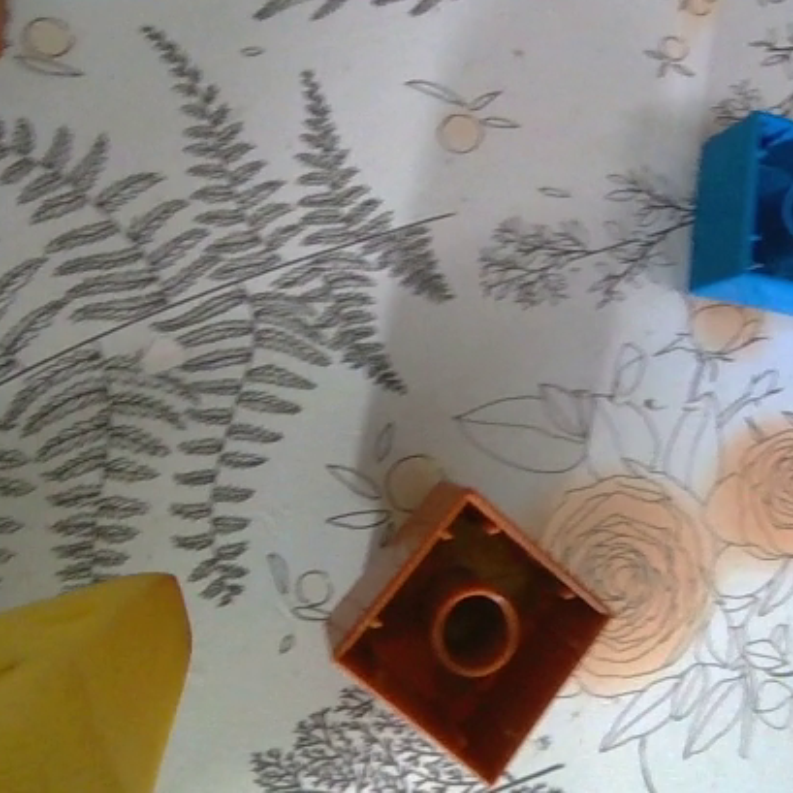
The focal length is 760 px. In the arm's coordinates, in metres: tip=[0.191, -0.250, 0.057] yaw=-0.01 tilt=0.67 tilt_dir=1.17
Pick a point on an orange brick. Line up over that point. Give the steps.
Orange brick: pixel (472, 631)
Where the gripper would land: (447, 570)
Offset right in the picture ≈ 0.004 m
Offset up in the picture ≈ -0.011 m
Picture right, in the arm's axes = (cos(yaw), sin(yaw)) = (cos(-0.01), sin(-0.01)) = (1.000, -0.010)
Picture up, in the arm's axes = (-sin(yaw), cos(yaw)) = (0.010, 1.000)
Move = offset right · picture right + offset up · picture up = 0.004 · (1.000, -0.010) + (-0.011) · (0.010, 1.000) = (0.004, -0.011) m
Target = tip + move = (0.191, -0.250) + (0.004, -0.011) = (0.195, -0.261) m
Length of the move = √(0.004² + (-0.011)²) = 0.012 m
Lined up before moving (within 0.02 m)? 0.012 < 0.02, so yes
